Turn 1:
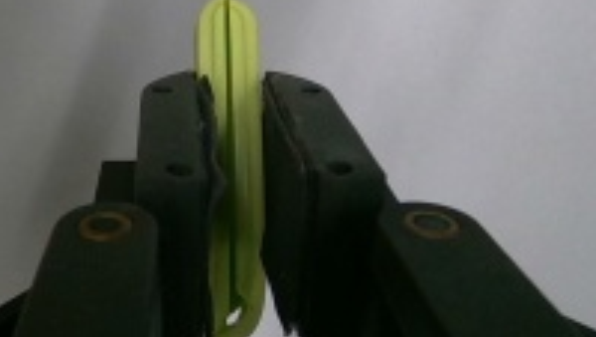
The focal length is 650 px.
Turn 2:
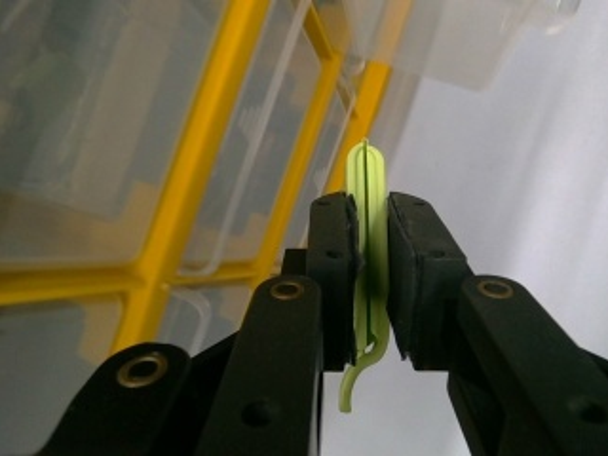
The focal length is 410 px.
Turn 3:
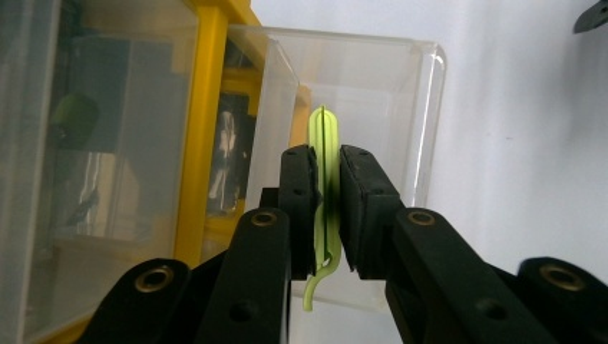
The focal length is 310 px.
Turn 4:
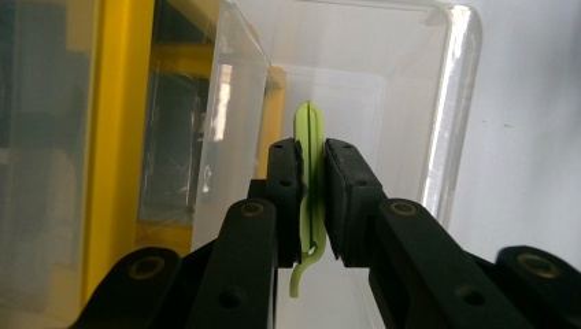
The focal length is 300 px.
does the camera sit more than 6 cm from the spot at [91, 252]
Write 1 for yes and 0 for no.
1
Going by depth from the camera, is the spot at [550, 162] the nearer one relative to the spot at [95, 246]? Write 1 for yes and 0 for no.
0
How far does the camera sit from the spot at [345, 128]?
28.3 cm
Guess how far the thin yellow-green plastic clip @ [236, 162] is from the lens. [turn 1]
9.6 cm
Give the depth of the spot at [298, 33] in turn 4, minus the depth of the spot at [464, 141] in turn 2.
-19.8 cm
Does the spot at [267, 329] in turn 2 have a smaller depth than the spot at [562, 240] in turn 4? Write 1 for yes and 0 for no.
1
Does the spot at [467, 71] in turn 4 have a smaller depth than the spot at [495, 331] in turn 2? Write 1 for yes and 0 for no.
0
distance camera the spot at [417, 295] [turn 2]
7.9 cm
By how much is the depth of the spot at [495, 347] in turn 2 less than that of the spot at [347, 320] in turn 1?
2.4 cm
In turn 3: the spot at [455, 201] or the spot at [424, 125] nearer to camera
the spot at [424, 125]
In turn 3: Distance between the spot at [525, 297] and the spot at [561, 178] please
31.4 cm
